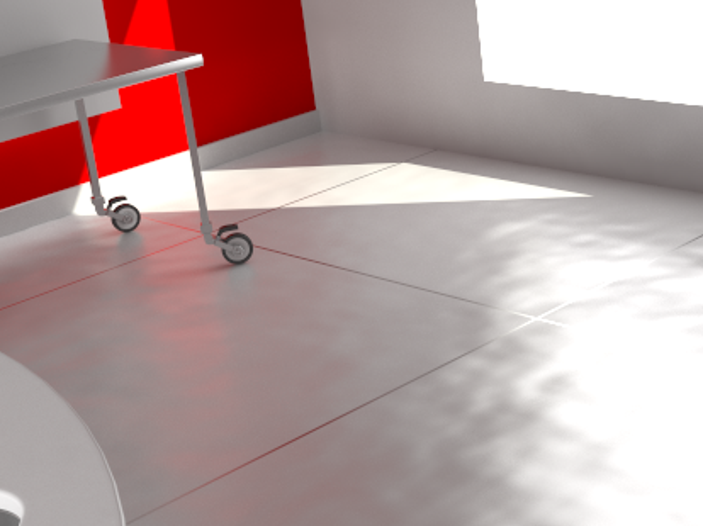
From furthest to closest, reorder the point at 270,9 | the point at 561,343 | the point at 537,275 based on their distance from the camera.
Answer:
the point at 270,9, the point at 537,275, the point at 561,343

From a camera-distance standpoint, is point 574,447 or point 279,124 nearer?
point 574,447

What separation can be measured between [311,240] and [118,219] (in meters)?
0.74

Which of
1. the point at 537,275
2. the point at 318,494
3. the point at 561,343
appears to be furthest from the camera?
the point at 537,275

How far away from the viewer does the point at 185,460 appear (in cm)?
352

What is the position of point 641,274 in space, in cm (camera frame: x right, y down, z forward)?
(83, 3, 427)

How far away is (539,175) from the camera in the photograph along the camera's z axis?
5.32m

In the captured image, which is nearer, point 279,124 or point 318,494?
point 318,494

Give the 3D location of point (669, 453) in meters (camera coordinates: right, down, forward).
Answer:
(0.69, 0.41, 3.23)

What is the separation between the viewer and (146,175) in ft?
19.0

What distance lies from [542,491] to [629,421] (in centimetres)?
36

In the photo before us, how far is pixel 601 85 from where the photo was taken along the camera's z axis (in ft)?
17.1

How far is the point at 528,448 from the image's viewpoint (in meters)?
3.34

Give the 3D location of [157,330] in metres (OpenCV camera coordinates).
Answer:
(-0.55, 0.19, 4.35)

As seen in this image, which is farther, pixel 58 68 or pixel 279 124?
pixel 279 124

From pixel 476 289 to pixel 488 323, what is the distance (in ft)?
0.88

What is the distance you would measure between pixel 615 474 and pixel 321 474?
2.14ft

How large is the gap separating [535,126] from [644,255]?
3.58ft

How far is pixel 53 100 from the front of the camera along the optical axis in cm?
428

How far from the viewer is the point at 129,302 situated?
4599 mm

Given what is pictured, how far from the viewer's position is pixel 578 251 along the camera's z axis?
14.8 feet

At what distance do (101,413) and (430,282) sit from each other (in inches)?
42.8

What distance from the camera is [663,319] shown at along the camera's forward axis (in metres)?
3.93
